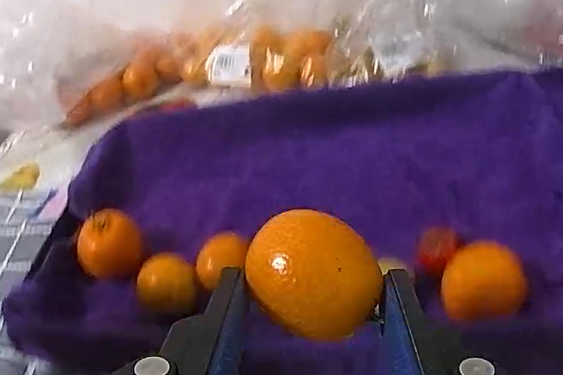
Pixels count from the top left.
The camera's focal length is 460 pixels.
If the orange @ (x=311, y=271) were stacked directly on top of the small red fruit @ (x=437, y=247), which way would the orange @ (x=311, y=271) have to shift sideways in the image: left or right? right
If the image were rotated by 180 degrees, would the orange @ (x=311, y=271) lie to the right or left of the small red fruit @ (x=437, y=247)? right
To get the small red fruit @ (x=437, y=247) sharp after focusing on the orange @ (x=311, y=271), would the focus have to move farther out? yes
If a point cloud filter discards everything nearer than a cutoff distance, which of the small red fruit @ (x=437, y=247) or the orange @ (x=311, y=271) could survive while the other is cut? the small red fruit
